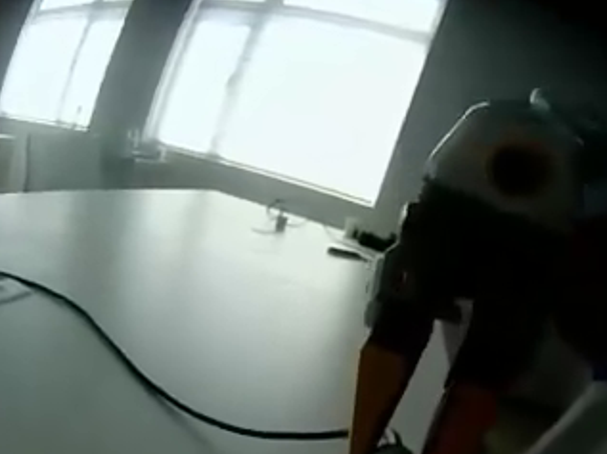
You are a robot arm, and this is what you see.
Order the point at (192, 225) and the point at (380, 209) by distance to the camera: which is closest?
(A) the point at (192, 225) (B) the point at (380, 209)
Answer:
A
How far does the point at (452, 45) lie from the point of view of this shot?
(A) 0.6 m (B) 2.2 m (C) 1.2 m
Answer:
B
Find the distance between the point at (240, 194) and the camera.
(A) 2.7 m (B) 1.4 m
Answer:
A
